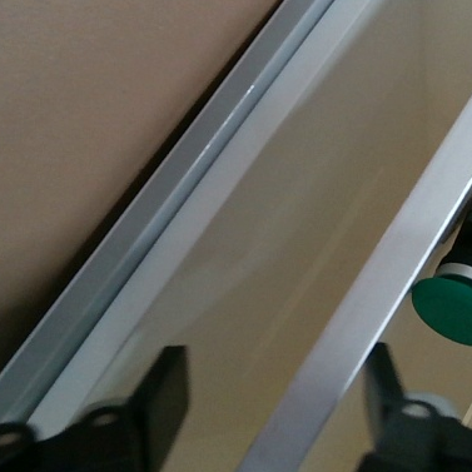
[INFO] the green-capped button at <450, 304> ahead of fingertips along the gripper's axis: 50 mm
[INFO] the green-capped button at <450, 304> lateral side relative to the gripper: right
